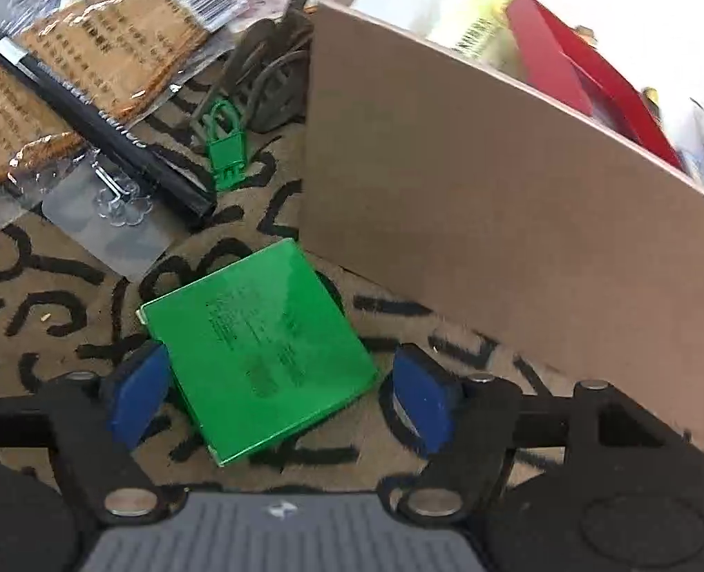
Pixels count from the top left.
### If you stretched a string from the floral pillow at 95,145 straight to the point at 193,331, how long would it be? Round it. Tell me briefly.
No floral pillow in view, so I can't say.

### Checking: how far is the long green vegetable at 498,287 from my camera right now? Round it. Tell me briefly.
This photo doesn't show any long green vegetable.

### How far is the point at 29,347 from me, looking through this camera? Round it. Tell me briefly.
Approximately 0.17m.

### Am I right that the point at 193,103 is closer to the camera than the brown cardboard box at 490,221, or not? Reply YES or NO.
NO

